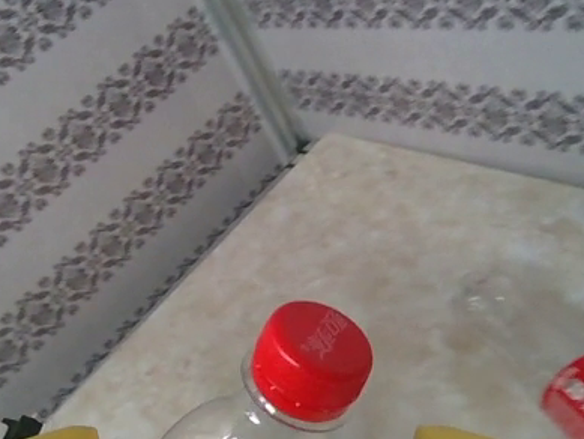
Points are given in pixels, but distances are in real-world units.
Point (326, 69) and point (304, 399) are 64.2 centimetres apart.
